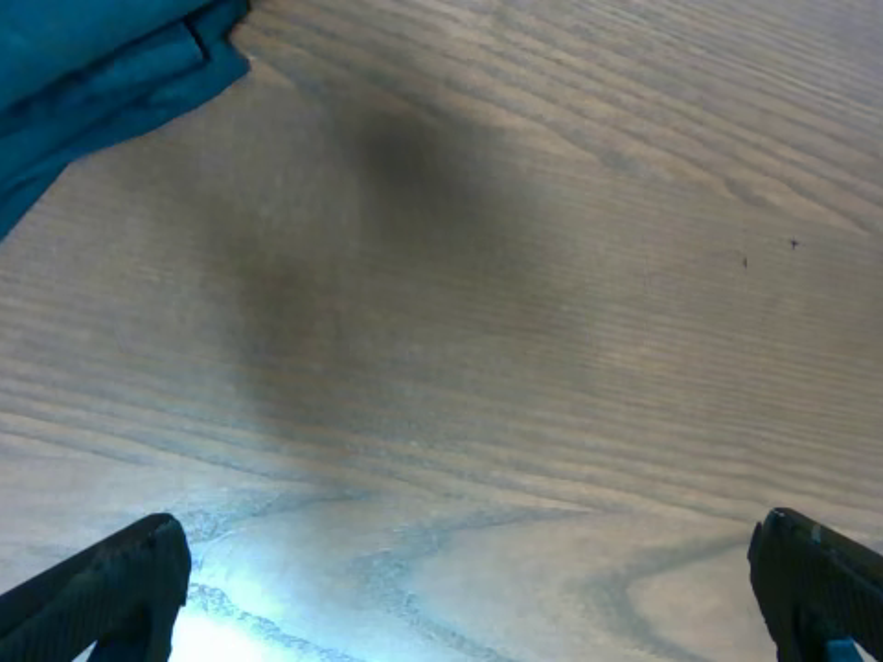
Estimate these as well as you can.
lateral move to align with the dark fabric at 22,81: Left 155 millimeters
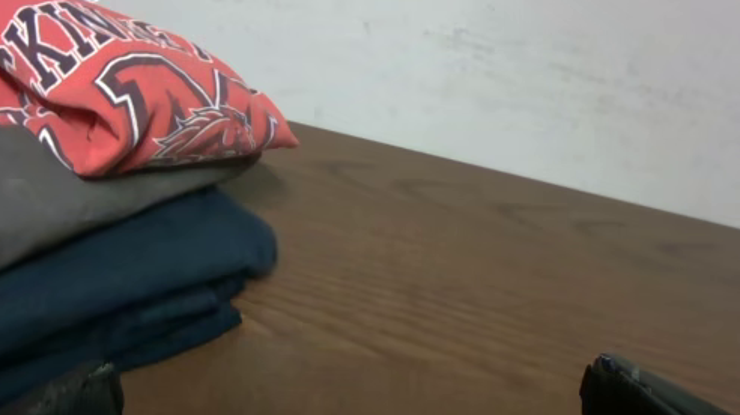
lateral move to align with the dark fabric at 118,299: Left 119 millimeters
